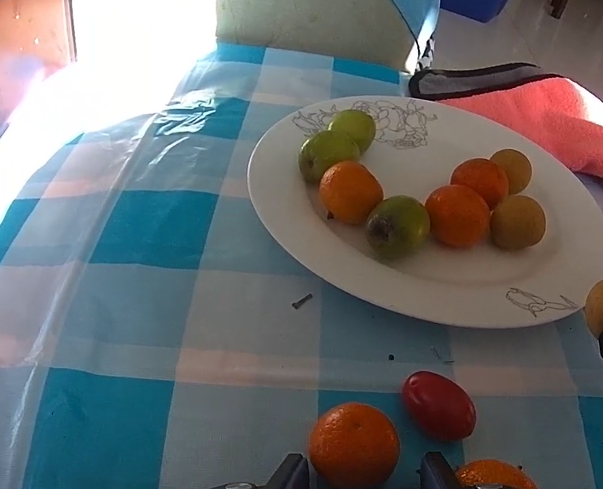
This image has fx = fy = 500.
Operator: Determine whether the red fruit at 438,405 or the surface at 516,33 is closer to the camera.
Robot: the red fruit at 438,405
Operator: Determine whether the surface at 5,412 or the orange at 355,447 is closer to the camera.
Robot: the orange at 355,447
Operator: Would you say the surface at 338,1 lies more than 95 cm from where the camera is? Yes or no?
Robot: no
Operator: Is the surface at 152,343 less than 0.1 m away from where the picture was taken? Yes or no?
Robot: no
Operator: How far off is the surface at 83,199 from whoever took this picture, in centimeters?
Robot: 26.3 cm
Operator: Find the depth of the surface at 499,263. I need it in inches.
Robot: 9.3 in
